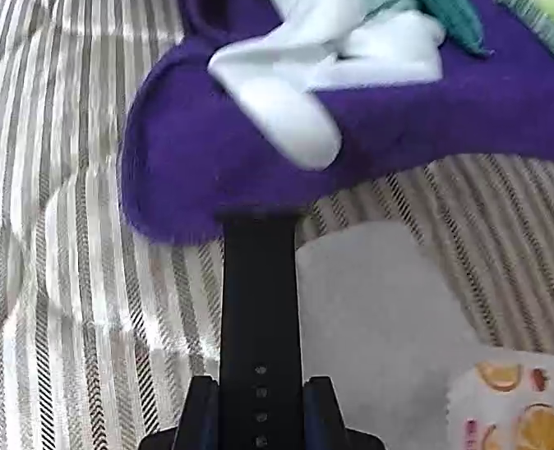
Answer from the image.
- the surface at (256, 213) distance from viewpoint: 153 millimetres
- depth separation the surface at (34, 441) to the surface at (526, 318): 29 millimetres
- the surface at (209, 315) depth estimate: 150 millimetres
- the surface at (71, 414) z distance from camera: 131 millimetres
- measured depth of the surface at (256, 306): 133 millimetres
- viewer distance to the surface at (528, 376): 138 millimetres
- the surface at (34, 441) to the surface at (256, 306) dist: 77 millimetres
